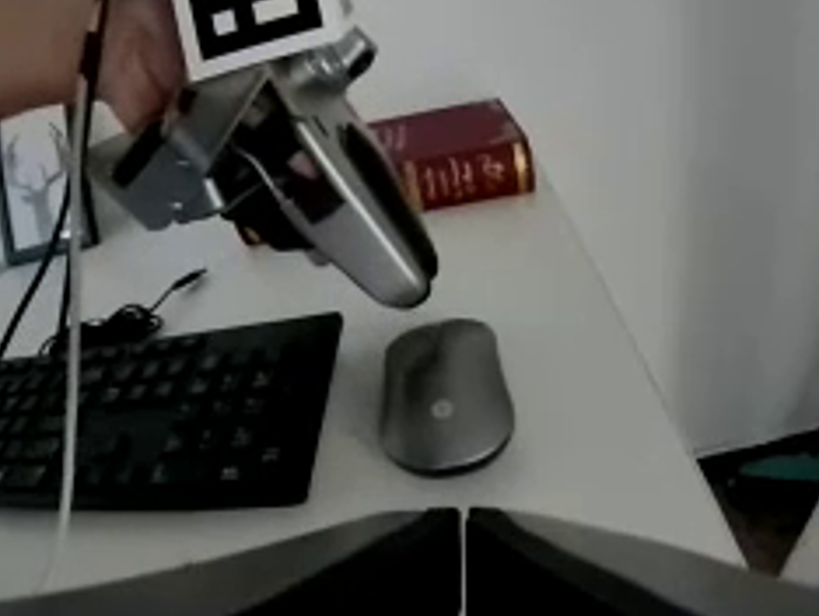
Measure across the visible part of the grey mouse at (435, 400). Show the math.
Actual size ≈ 6.2 cm
Edges: (379, 413), (506, 385)
Size in the image = √((506 - 379)² + (413 - 385)²) = 130 px
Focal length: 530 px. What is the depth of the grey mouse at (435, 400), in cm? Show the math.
Distance = focal length · actual size / size in the image = 530 · 6.2 / 130 = 25.3 cm
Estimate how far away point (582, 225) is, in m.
0.692
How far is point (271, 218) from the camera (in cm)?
26.5
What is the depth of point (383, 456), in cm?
23.5
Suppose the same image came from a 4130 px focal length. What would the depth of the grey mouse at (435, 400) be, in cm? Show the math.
Distance = focal length · actual size / size in the image = 4130 · 6.2 / 130 = 197.0 cm
